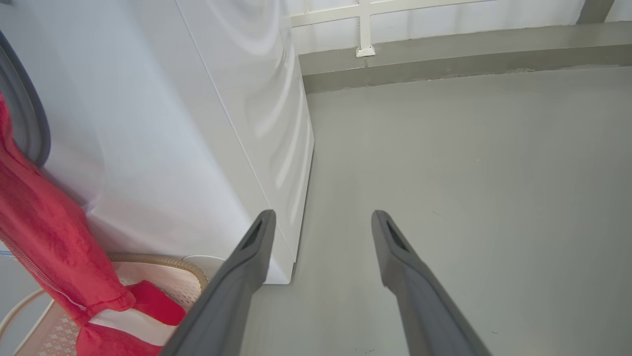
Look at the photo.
Given the spot at <446, 196> and the spot at <349, 160>, the farther one from the lens is the spot at <349, 160>.
In the real scene, the spot at <349, 160> and the spot at <245, 207> are separated by 483 millimetres, point to point.
The 3D distance between the spot at <481, 137> and the spot at <446, 196> comes to 273 millimetres.
From the spot at <297, 344> to the spot at <516, 218> it is 515 millimetres.
Of the spot at <297, 344> and the spot at <516, 218>, the one nearer the lens is the spot at <297, 344>.
From where the picture was taken, the spot at <41, 231> is about 289 millimetres away.
The distance between the lens and the spot at <245, 207> is 292 millimetres.
The z-distance from the camera to the spot at <481, 137> is 696 millimetres.
